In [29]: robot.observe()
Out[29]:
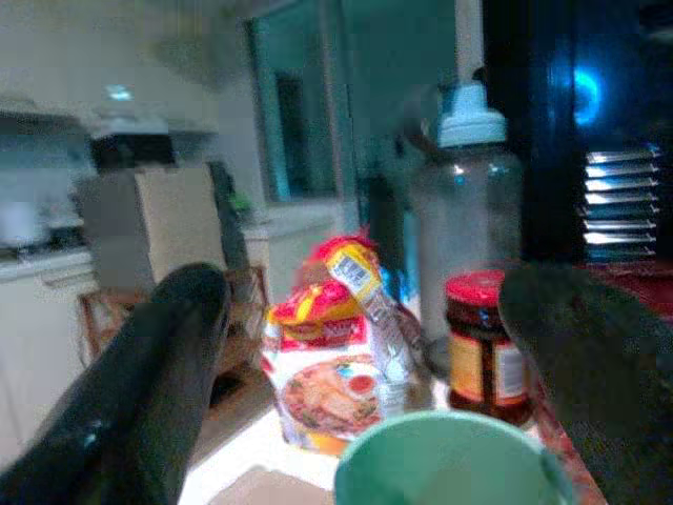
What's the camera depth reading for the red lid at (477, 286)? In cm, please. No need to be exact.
about 30cm

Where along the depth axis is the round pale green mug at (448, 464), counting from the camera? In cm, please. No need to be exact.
about 19cm

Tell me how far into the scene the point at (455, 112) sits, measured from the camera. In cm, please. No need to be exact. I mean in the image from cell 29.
about 34cm

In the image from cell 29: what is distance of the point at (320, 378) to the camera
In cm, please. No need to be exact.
about 29cm

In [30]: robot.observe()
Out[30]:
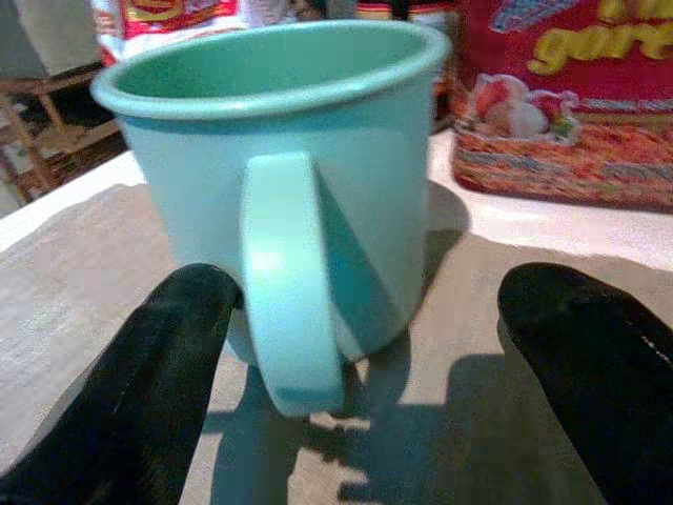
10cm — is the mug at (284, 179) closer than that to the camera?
yep

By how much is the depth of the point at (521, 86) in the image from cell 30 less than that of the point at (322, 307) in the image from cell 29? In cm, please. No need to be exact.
14cm

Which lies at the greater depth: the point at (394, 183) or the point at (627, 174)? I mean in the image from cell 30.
the point at (627, 174)

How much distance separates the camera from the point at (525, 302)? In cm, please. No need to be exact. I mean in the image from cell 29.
about 9cm

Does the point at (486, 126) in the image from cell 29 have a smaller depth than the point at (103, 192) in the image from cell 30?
nope

